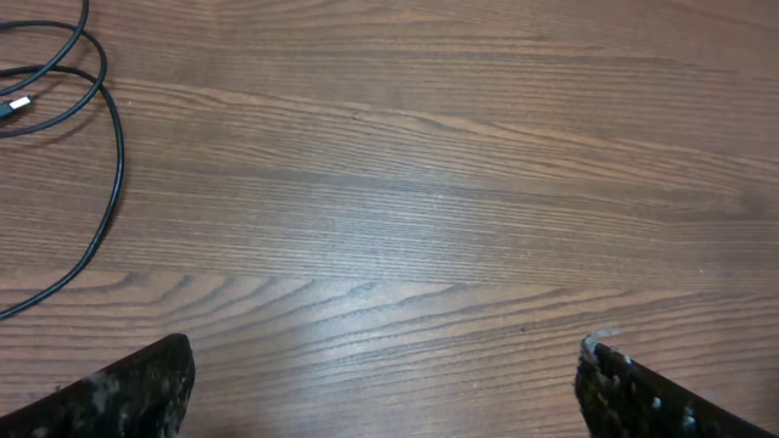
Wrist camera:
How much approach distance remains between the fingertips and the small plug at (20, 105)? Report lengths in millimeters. 227 mm
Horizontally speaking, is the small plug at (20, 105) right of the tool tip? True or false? false
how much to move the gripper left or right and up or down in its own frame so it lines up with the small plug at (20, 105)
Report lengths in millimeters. left 274 mm, up 21 mm
